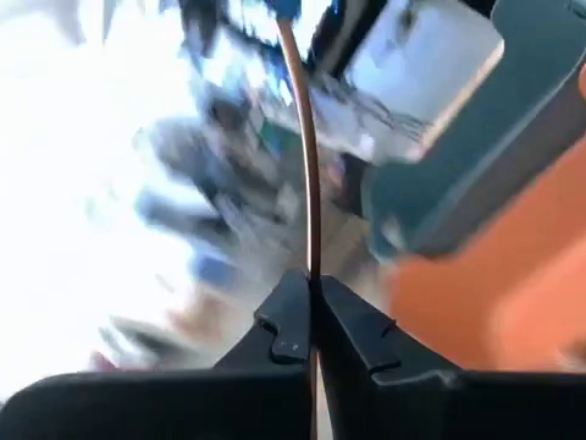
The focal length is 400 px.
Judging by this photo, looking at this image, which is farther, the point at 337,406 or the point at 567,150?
the point at 567,150

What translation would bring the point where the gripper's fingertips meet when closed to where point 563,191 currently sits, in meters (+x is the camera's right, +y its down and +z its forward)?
(0.212, -0.043, 0.215)

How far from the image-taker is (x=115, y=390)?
1.35 inches

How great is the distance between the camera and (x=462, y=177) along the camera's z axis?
0.516 meters

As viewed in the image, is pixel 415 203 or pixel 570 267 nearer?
pixel 570 267

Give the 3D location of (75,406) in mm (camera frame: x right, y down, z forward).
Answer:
(-20, 17, 35)

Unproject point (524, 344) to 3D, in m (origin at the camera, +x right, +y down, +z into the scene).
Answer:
(0.204, 0.109, 0.348)

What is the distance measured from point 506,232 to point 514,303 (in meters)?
0.076

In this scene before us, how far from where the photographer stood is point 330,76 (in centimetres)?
101.8

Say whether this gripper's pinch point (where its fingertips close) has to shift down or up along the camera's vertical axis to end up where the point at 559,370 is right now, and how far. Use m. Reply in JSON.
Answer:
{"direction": "down", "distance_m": 0.098}

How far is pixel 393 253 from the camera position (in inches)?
16.08

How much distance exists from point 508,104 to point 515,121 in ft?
0.078

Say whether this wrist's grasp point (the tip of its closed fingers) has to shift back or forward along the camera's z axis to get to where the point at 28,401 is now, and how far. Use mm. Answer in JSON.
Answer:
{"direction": "back", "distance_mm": 75}

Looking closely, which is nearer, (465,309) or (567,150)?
(567,150)

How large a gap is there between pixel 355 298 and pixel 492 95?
17.91 inches

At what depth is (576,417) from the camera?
3.7 centimetres

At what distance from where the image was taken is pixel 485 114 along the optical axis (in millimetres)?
470

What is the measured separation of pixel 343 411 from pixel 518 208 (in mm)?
325

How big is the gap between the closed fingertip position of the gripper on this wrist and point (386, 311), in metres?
0.287

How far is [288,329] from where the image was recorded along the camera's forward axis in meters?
0.071

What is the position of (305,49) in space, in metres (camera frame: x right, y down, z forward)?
(0.033, -0.450, 1.046)

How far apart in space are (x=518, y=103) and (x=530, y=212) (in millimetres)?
174

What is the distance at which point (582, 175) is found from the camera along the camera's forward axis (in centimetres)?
31.4

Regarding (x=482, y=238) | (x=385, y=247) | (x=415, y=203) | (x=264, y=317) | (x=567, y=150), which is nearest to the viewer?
(x=264, y=317)

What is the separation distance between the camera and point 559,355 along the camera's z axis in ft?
1.034

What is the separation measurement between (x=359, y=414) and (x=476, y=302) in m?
0.373

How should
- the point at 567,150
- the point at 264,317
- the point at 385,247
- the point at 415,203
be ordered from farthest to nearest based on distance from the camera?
the point at 415,203, the point at 385,247, the point at 567,150, the point at 264,317
